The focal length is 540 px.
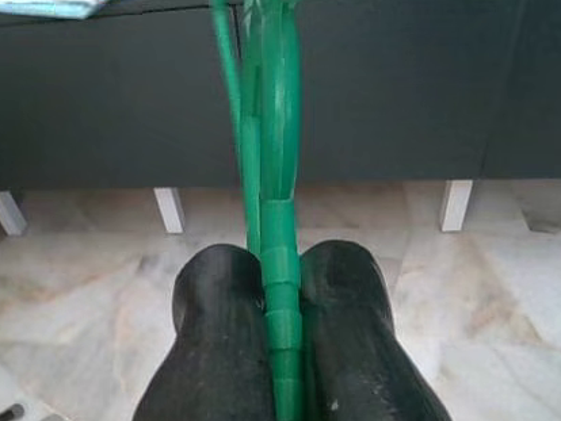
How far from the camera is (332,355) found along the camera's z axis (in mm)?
69

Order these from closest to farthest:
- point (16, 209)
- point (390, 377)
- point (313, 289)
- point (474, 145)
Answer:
point (390, 377) < point (313, 289) < point (474, 145) < point (16, 209)

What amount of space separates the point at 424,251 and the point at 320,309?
3.389 feet

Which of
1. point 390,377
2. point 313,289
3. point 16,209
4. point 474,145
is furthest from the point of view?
point 16,209

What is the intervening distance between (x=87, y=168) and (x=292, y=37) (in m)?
0.912

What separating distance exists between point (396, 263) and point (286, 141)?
3.263ft

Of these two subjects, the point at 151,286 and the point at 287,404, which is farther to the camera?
the point at 151,286

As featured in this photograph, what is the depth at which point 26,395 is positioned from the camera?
0.881 meters

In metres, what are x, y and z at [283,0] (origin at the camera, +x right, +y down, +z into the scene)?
(0.000, -0.034, 0.093)

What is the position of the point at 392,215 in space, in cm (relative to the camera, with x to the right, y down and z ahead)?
(22.9, 1.4, 115.5)

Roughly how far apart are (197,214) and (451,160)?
0.556 meters

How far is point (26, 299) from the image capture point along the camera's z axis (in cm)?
105.9

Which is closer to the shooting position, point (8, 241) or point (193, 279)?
point (193, 279)

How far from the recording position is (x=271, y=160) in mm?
95

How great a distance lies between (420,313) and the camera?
96.6 cm

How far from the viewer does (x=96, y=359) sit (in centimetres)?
93.5

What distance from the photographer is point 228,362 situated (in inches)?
2.59

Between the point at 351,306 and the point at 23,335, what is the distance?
1.063m

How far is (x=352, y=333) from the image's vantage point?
7.2 centimetres

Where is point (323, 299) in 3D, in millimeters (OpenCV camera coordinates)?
(6, 13, 82)

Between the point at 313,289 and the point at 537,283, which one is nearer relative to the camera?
the point at 313,289

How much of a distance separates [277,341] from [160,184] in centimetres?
90.8

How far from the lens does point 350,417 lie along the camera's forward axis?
0.060 m
